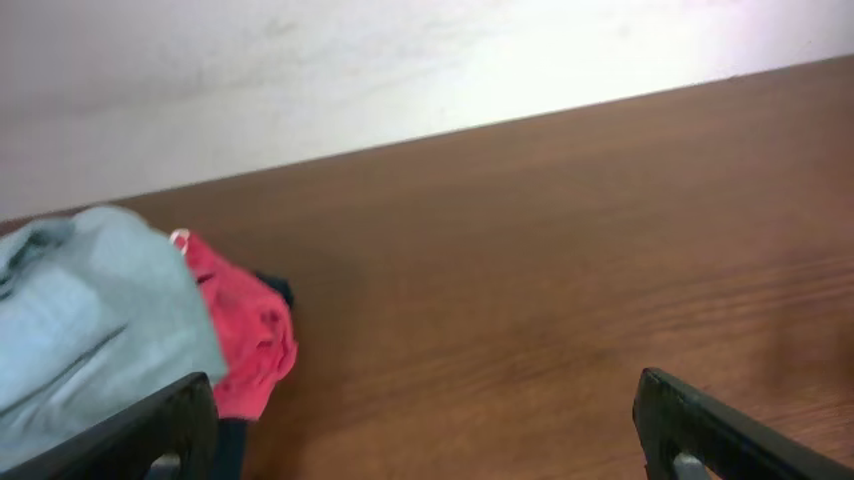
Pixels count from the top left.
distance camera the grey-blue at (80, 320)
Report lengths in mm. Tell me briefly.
About 171 millimeters.
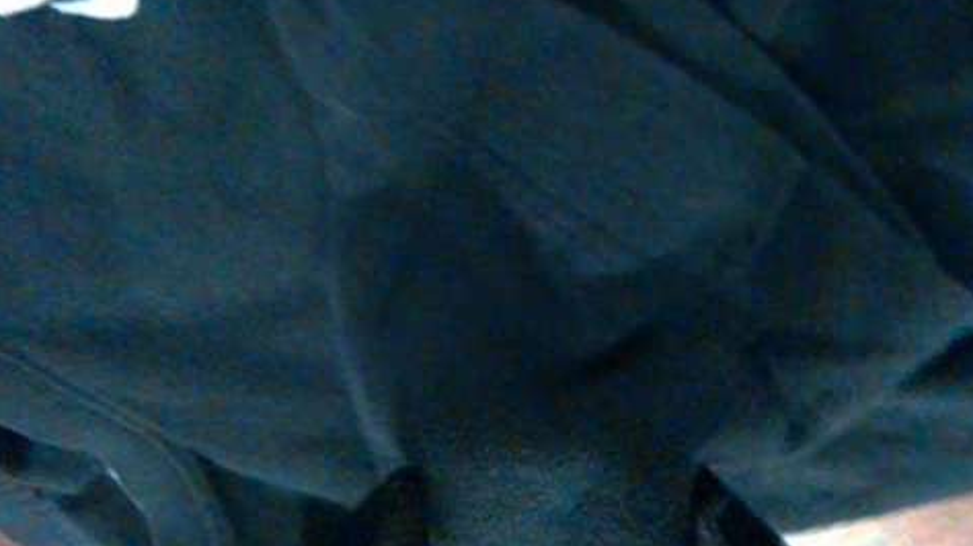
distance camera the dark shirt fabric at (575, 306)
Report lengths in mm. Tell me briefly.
About 105 millimeters.
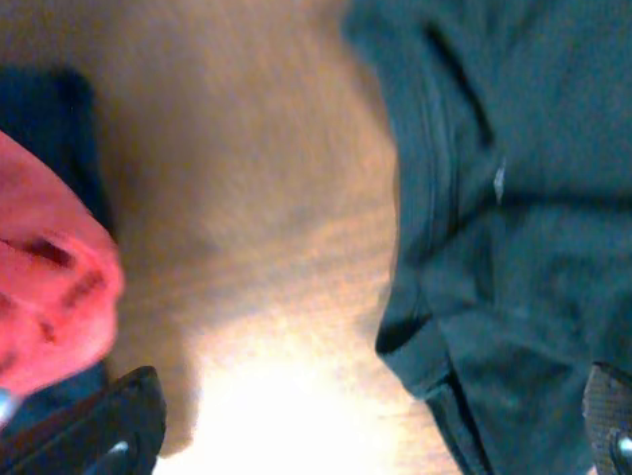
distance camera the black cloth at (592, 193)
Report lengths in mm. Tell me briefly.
About 178 millimeters.
